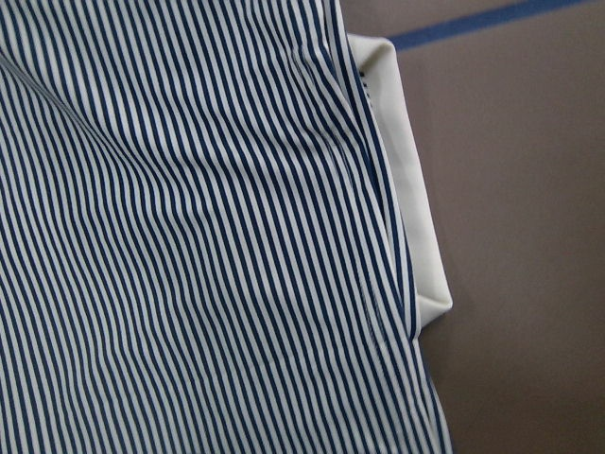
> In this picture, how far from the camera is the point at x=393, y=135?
roughly 250 millimeters
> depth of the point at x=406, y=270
roughly 252 millimeters
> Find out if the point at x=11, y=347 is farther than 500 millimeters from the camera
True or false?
false
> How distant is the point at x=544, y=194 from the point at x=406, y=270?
roughly 91 millimeters
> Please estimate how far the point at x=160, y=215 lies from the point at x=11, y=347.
roughly 137 millimeters
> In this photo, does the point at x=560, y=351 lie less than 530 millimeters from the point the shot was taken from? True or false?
true
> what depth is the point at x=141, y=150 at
roughly 265 millimeters
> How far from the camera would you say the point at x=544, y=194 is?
roughly 250 millimeters
